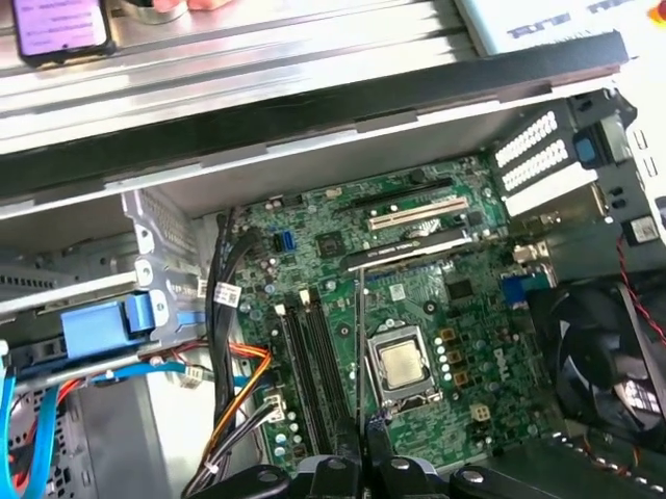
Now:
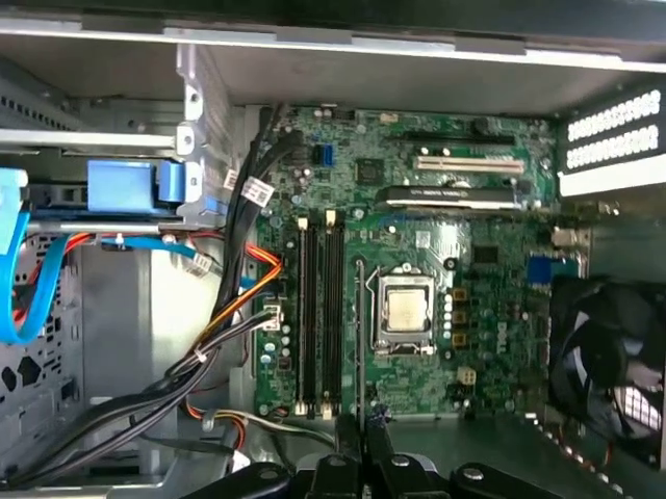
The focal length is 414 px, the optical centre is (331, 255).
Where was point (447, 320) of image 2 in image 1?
[444, 362]
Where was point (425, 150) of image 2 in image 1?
[373, 212]
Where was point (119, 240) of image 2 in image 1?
[109, 375]
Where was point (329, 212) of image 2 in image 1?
[302, 292]
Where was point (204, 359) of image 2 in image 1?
[216, 469]
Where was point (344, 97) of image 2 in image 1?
[288, 186]
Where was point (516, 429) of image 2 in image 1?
[547, 452]
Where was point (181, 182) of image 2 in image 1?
[149, 310]
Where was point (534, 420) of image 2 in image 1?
[561, 438]
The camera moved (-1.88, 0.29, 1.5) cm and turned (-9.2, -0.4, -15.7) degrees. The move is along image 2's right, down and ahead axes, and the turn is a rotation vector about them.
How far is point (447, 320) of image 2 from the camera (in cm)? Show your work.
Match in image 1: (444, 362)
Lens distortion: small
Corrected for the turn = (444, 362) rotated by (9.2, 0.4, 15.7) degrees = (420, 320)
Parallax in x = 420 − 447 = -27 px
Pixels from centre = 420 − 331 = 89 px
Depth = (focal length × move right − pixels from centre × move ahead) / parallax = (414 × (-1.88) − 89 × 1.5) / (-27) = (-778.32 − 133.5) / (-27) = -911.82 / (-27) = 33.8 cm
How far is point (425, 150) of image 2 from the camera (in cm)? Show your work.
Match in image 1: (373, 212)
Lens distortion: small
Corrected for the turn = (373, 212) rotated by (9.2, 0.4, 15.7) degrees = (397, 158)
Parallax in x = 397 − 425 = -28 px
Pixels from centre = 397 − 331 = 66 px
Depth = (focal length × move right − pixels from centre × move ahead) / parallax = (414 × (-1.88) − 66 × 1.5) / (-28) = (-778.32 − 99) / (-28) = -877.32 / (-28) = 31.3 cm
